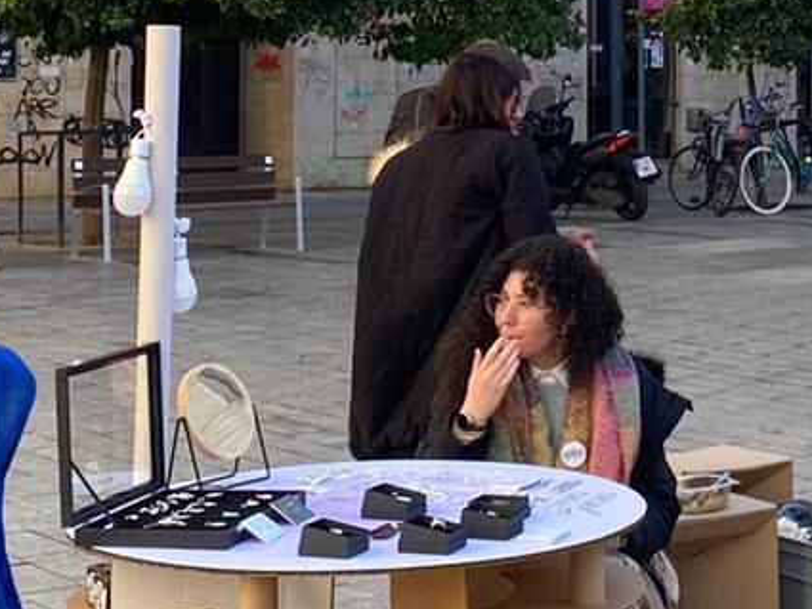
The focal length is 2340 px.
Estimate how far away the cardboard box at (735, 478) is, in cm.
723.8
